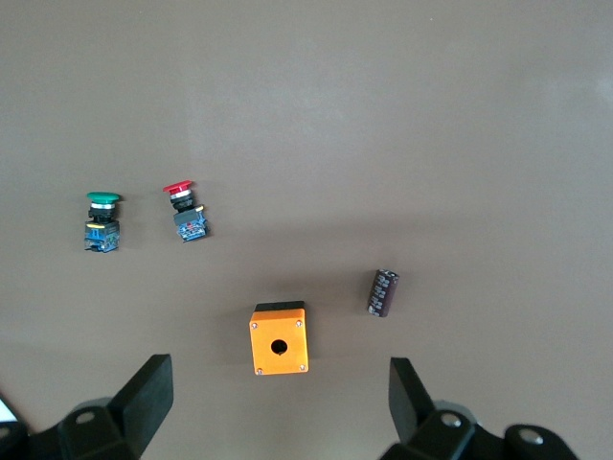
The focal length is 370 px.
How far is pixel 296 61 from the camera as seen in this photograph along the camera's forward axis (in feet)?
1.583

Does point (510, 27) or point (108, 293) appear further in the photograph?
point (108, 293)

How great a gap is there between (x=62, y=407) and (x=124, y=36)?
1.841ft

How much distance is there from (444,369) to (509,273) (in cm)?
17.5

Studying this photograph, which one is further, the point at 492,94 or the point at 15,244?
the point at 15,244

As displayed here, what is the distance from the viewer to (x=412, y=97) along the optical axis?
491mm

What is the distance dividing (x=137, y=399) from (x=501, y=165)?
1.726 feet

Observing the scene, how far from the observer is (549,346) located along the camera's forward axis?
56.1 cm

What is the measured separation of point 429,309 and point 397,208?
0.525ft

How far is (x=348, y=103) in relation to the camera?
0.493 meters

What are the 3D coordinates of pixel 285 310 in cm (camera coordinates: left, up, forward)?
(3.2, -10.9, 51.7)

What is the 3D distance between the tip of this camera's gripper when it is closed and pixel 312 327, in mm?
401

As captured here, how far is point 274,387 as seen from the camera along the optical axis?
57.4 cm

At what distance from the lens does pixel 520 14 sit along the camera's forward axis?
1.548 ft

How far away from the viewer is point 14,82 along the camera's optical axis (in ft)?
1.597

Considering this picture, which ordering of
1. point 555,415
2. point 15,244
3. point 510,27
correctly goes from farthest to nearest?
point 555,415
point 15,244
point 510,27

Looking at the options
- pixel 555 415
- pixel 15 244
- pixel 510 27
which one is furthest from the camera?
pixel 555 415

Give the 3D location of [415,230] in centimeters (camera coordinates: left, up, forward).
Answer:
(-15.1, 0.1, 52.7)

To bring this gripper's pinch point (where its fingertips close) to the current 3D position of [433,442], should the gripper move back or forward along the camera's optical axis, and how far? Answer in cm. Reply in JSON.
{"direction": "back", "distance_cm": 6.8}

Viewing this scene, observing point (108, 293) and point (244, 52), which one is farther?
point (108, 293)

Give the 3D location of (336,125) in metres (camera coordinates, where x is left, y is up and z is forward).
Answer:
(-0.037, 0.143, 0.498)

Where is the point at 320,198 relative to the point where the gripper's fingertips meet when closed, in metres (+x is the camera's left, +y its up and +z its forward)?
(-0.027, 0.105, 0.354)

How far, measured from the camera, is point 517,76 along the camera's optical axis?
0.486 m

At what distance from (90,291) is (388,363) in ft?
1.507

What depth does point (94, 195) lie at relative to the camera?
48.9 centimetres

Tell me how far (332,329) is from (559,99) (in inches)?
17.57

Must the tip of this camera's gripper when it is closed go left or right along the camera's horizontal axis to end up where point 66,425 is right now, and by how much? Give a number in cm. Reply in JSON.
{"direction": "left", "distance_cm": 5.7}
